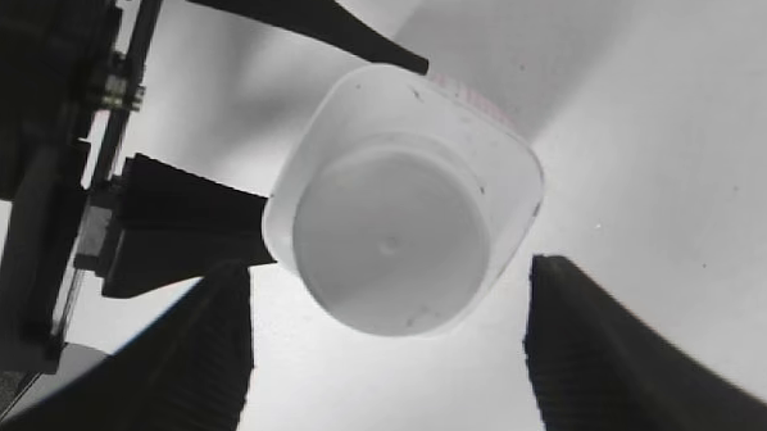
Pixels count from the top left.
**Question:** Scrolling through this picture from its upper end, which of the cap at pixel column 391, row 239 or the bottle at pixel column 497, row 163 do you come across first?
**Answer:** the bottle

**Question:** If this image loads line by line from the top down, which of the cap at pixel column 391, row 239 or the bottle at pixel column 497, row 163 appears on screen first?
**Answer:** the bottle

